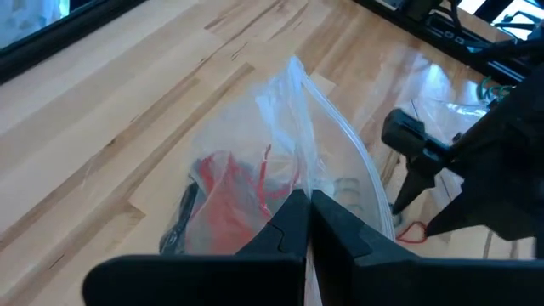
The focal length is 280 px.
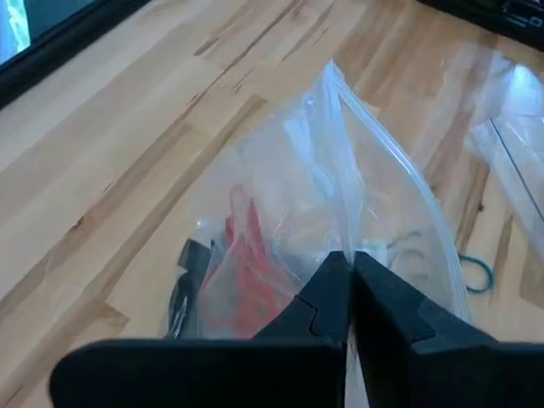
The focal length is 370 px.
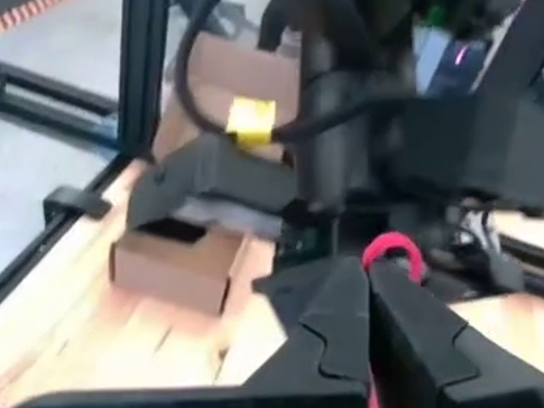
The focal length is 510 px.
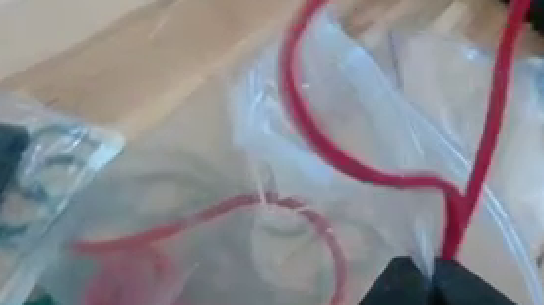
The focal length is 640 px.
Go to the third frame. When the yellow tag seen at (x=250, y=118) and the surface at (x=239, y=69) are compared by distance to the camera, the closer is the yellow tag seen at (x=250, y=118).
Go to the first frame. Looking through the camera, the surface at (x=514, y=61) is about 19.2 in away.
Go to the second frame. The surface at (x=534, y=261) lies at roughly 12.1 in from the camera.
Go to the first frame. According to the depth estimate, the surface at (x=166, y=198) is 11.3 in from the camera.
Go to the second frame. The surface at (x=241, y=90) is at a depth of 15.5 in.
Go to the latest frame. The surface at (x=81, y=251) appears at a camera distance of 11.1 in.
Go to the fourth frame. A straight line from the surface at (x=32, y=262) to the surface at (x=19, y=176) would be 1.7 in long.
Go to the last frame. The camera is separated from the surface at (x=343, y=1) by 18.3 in.
